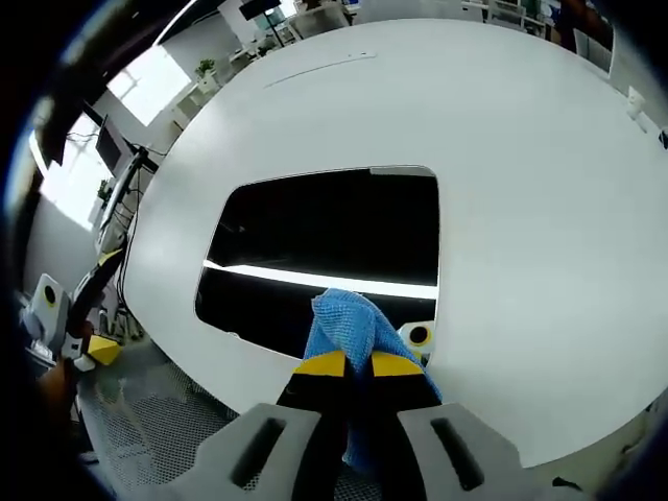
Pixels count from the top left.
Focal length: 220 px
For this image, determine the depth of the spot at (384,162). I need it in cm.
I'd say 18.2 cm.

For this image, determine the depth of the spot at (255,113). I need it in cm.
I'd say 32.9 cm.

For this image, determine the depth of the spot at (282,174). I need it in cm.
I'd say 21.7 cm.

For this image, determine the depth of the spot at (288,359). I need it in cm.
I'd say 14.3 cm.

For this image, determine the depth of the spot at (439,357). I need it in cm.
I'd say 11.5 cm.

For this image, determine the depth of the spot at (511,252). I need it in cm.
I'd say 12.2 cm.

